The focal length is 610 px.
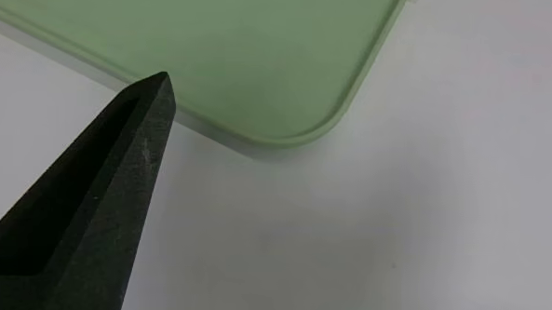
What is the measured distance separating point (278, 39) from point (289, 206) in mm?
83

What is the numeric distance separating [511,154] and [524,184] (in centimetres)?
1.6

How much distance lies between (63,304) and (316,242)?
0.193 metres

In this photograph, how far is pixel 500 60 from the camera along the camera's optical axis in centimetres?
28.9

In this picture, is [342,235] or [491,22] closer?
[342,235]

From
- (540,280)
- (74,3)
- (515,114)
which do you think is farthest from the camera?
(74,3)

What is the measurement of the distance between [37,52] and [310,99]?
0.130 metres

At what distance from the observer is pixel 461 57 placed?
0.950ft

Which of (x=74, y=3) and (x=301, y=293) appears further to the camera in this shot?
(x=74, y=3)

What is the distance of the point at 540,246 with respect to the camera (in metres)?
0.257

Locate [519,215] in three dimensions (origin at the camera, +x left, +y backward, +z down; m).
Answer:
(-0.110, -0.262, 0.027)

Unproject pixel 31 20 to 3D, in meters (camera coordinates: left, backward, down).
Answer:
(0.115, -0.299, -0.064)

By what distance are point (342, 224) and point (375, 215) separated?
0.050ft

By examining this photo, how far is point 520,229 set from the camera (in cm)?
26.0

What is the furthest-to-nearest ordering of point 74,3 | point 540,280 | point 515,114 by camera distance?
point 74,3 → point 515,114 → point 540,280

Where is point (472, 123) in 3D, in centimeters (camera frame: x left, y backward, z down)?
(-9.3, -27.8, -1.5)

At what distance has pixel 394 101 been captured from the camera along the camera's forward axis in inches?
11.12

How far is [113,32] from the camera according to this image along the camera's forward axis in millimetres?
296

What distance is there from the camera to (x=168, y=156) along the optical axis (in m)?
0.276

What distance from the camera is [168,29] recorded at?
296 mm

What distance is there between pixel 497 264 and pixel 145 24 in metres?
0.198

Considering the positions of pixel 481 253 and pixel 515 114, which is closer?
pixel 481 253

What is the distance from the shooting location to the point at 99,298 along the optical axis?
0.086m
